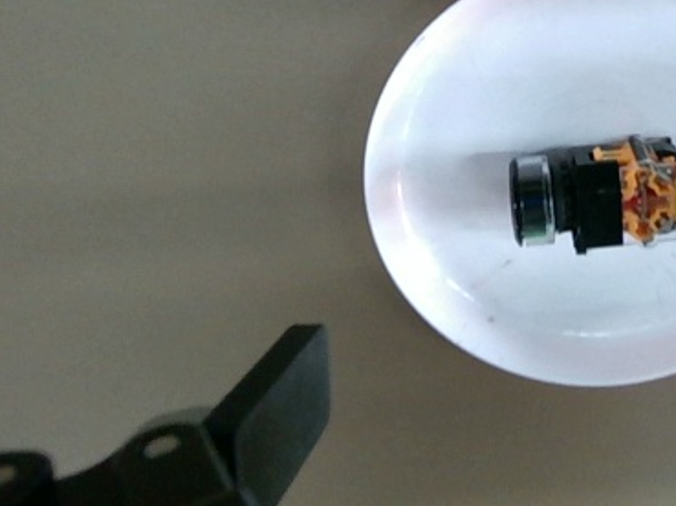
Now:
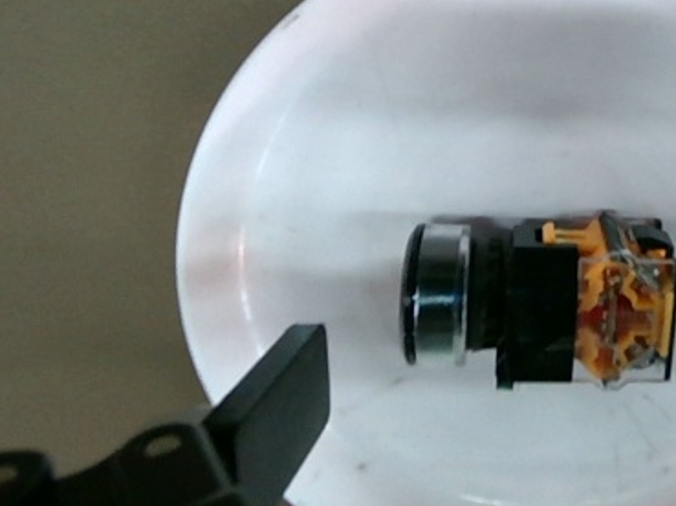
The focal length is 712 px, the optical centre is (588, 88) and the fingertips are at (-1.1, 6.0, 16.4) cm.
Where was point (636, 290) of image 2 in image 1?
[658, 184]
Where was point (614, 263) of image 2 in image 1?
[642, 168]
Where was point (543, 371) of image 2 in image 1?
[604, 240]
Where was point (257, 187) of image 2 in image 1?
[404, 145]
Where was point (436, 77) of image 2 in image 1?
[513, 62]
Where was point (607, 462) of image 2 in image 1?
[653, 301]
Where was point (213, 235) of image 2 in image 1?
[383, 178]
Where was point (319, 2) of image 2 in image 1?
[435, 26]
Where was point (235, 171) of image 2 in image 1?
[391, 136]
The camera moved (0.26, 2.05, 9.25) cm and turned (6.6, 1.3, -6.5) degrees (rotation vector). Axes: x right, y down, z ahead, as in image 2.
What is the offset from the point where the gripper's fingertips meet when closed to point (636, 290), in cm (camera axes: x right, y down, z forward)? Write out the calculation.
Match in image 1: (658, 184)
Lens distortion: small
With the camera's turn undone = (658, 184) rotated by (-6.6, -1.3, 6.5) degrees = (627, 275)
Disparity in y = 275 - 290 = -15 px
Pixels from centre = 275 - 88 = 187 px
Depth = (focal length * move down - pixels from centre * move ahead) / disparity = (712 * 2.05 - 187 * 9.25) / (-15) = (1459.6 - 1729.75) / (-15) = -270.15 / (-15) = 18.0 cm
Right of the camera = (x - centre x) * depth / focal length = (636 - 588) * 18.0 / 712 = 1.2 cm
Down from the camera = (y - centre y) * depth / focal length = (290 - 88) * 18.0 / 712 = 5.1 cm
Offset = (right, down, depth) - fingertips = (1.2, 5.1, 18.0) - (-1.1, 6.0, 16.4) = (2.3, -0.9, 1.6) cm
Would closing now pinch that exact spot? no
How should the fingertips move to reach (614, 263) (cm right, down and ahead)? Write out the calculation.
Match in image 1: (642, 168)
Lens distortion: small
With the camera's turn undone = (642, 168) rotated by (-6.6, -1.3, 6.5) degrees = (612, 257)
Disparity in y = 257 - 263 = -6 px, too small to triangulate
Depth by eye ~ 17.1 cm
Right of the camera = (x - centre x) * depth / focal length = (614 - 588) * 17.1 / 712 = 0.6 cm
Down from the camera = (y - centre y) * depth / focal length = (263 - 88) * 17.1 / 712 = 4.2 cm
Offset = (right, down, depth) - fingertips = (0.6, 4.2, 17.1) - (-1.1, 6.0, 16.4) = (1.7, -1.8, 0.7) cm
Would closing now pinch that exact spot? maybe
